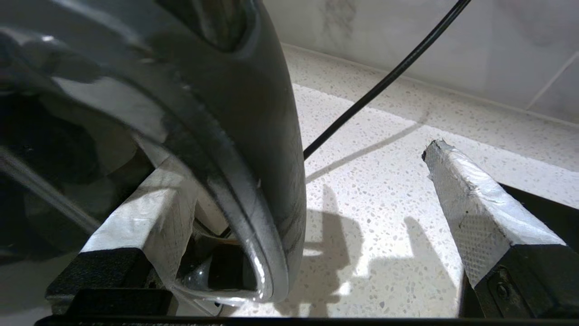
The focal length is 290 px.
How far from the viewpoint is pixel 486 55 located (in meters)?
0.318

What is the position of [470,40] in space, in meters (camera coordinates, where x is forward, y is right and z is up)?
(0.318, 0.197, 0.136)

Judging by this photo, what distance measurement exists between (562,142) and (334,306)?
12.18 inches

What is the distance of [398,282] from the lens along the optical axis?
26.5 cm

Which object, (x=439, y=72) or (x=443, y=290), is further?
(x=439, y=72)

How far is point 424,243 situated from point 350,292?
9.1 cm

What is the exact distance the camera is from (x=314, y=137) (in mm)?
345

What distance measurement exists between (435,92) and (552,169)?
15.3 centimetres

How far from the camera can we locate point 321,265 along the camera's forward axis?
10.66 inches

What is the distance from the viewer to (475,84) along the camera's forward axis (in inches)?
13.55

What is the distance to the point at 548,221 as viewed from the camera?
0.940ft

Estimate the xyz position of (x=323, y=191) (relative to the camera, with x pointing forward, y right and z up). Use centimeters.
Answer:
(31.3, 3.6, -2.8)

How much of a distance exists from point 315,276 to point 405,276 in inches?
3.27

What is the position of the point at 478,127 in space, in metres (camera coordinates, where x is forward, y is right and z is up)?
(0.352, 0.227, 0.045)

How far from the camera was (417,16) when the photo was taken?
329mm

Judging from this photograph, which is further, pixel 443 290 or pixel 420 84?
pixel 420 84

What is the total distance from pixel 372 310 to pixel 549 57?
0.969 ft

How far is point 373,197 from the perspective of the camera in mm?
314

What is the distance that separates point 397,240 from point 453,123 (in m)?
0.166

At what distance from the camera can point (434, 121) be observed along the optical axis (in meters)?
0.352
